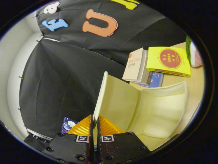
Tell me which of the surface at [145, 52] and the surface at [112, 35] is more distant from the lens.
surface at [112, 35]
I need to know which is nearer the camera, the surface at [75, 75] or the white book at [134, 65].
white book at [134, 65]
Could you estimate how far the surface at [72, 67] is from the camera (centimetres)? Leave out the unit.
75.7
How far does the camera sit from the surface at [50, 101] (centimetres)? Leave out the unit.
64.3
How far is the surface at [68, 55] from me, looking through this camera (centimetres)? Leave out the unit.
74.1
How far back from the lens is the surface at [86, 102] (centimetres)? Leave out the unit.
79.9
